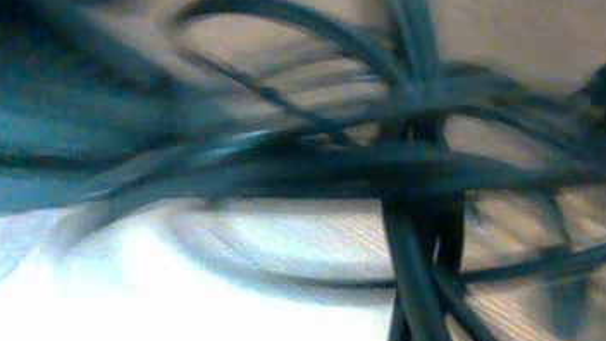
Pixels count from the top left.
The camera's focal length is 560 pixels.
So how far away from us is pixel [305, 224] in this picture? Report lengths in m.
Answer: 0.31 m
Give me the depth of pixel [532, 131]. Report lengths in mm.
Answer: 228 mm
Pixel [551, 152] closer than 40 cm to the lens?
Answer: yes
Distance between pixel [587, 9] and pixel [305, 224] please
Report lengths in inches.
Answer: 7 in
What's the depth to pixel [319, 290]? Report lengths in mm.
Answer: 294 mm
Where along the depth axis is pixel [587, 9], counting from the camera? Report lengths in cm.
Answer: 24 cm
